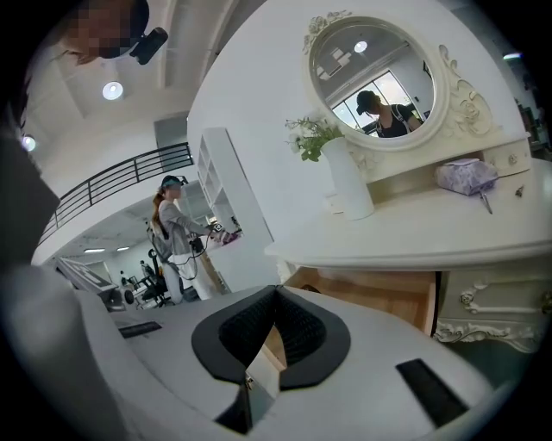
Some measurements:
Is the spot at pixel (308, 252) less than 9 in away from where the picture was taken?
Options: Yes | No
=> No
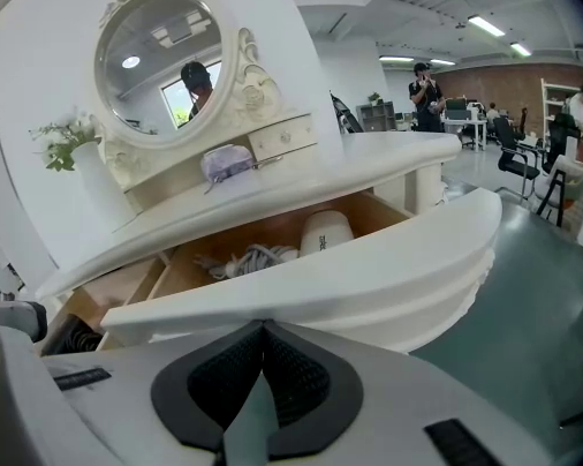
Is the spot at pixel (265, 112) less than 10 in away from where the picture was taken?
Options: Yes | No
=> No
